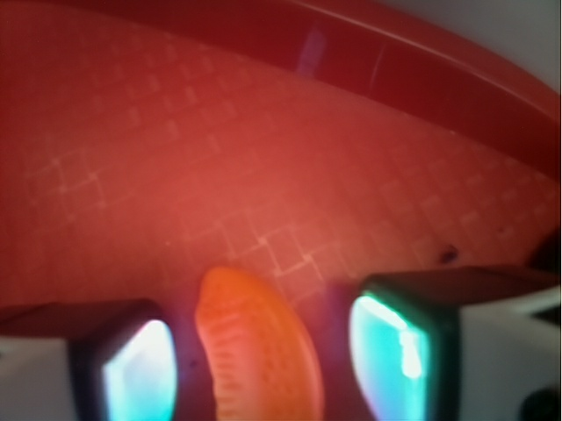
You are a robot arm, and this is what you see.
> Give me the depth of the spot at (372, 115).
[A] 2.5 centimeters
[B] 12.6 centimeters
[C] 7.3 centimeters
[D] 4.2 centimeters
C
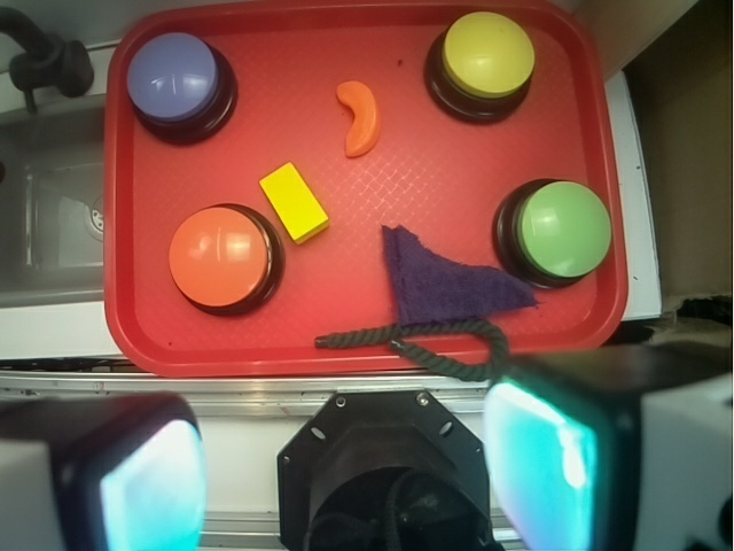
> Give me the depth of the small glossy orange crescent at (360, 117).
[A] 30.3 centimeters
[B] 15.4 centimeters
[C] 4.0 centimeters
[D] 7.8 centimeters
A
